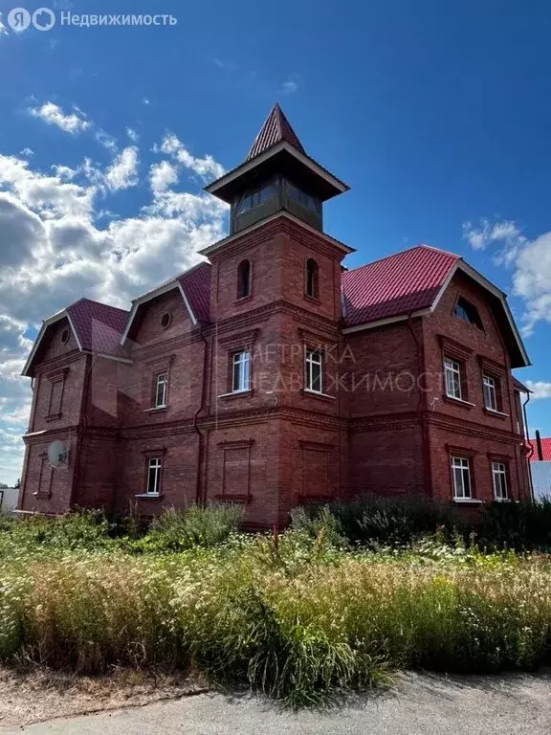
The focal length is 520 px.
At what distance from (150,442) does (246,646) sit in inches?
557

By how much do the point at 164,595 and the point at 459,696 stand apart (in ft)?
9.86

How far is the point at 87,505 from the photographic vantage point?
1878 centimetres

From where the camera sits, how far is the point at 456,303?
17609 mm

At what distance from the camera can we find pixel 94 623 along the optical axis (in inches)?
208

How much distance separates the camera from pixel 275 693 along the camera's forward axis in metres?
4.62

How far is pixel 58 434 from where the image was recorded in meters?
20.2

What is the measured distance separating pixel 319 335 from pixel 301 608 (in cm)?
1142

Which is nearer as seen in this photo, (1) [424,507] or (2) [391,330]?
(1) [424,507]

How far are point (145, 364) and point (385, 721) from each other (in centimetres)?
1668

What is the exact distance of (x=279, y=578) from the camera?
583cm

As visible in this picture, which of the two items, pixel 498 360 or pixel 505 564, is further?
pixel 498 360

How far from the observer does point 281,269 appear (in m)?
15.2

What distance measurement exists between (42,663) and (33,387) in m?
19.8

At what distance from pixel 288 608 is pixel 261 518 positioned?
861 cm

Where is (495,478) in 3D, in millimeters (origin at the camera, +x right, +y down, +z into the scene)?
(7790, 3955, 18297)

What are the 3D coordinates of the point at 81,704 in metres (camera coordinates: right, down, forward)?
(-1.71, 2.98, 4.55)

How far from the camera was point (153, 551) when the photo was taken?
1126cm

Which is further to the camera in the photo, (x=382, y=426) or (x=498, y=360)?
(x=498, y=360)

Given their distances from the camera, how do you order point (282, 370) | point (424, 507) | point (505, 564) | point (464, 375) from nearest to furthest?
point (505, 564)
point (424, 507)
point (282, 370)
point (464, 375)

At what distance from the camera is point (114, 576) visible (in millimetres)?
5691

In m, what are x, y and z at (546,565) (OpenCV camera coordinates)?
(3.90, 2.84, 7.41)

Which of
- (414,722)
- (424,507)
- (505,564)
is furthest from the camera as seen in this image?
(424,507)
